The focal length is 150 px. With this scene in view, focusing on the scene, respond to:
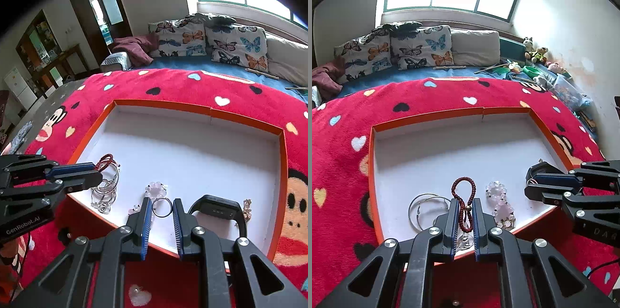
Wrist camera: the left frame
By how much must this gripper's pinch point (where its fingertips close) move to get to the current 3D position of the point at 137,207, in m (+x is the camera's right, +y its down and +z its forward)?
(-0.028, 0.020, 0.041)

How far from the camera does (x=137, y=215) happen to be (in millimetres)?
95

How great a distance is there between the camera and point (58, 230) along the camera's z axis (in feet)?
0.580

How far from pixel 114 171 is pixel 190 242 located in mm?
159

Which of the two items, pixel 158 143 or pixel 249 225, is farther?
pixel 158 143

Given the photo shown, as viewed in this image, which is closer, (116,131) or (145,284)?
(145,284)

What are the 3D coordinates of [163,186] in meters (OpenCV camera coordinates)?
(0.012, 0.040, 0.175)

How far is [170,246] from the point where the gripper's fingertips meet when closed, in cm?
5.7

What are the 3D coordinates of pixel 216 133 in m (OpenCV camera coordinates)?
(0.090, -0.031, 0.197)

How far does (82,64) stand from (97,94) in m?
2.642

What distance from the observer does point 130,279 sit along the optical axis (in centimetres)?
12.0

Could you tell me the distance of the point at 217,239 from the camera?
0.064m

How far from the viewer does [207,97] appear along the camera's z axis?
0.253 metres

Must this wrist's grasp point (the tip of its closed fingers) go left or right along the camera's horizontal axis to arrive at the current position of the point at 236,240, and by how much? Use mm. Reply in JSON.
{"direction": "right", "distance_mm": 39}

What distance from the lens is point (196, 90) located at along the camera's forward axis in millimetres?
273

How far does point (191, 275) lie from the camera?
111 mm

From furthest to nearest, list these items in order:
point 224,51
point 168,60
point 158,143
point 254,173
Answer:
point 168,60, point 224,51, point 158,143, point 254,173

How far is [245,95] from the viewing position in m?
0.240

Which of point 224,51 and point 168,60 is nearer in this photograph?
point 224,51

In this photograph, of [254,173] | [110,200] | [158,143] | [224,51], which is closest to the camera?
[254,173]

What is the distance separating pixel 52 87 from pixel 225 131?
4.341 metres

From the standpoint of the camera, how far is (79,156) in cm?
22.4

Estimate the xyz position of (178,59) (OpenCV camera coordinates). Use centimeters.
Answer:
(21.8, -89.5, 114.3)

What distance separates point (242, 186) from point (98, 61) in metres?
2.723

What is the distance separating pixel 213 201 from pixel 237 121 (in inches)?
4.82

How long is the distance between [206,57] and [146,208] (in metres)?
1.453

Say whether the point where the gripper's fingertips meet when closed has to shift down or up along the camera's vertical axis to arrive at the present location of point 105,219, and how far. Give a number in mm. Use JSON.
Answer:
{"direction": "down", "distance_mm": 26}
